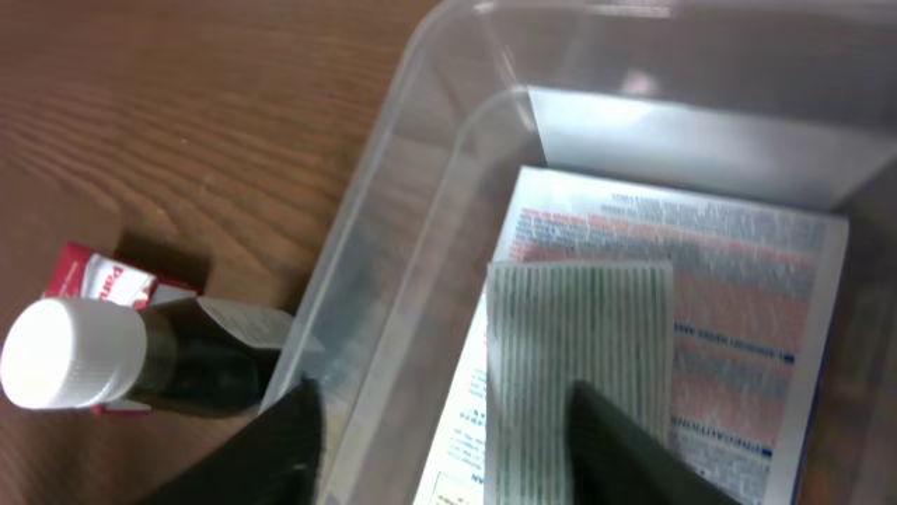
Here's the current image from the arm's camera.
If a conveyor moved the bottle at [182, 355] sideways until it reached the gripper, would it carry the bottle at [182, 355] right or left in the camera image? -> right
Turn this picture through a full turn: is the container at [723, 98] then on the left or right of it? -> right
